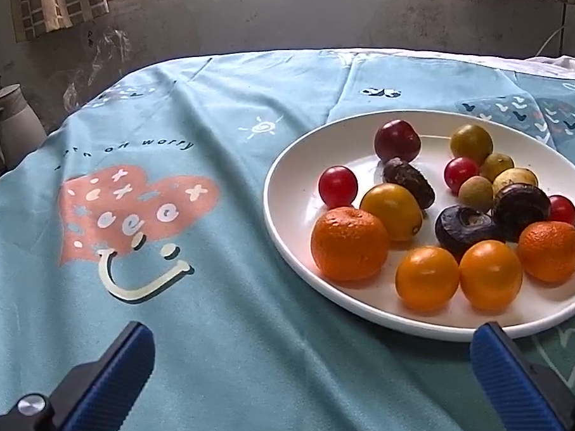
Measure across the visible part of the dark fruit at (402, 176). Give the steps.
True span ≈ 4.3 cm
Edge pixels: (385, 163), (433, 200)
Apparent span = √((433 - 385)² + (200 - 163)²) = 61 px
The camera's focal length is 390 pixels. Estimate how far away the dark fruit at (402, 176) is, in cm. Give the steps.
Depth = focal length · true span / apparent span = 390 · 4.3 / 61 = 27.5 cm
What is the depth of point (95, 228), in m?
0.282
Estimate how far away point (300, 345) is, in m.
0.198
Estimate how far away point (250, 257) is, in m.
0.253
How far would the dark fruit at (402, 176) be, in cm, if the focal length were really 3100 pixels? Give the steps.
Depth = focal length · true span / apparent span = 3100 · 4.3 / 61 = 218.5 cm
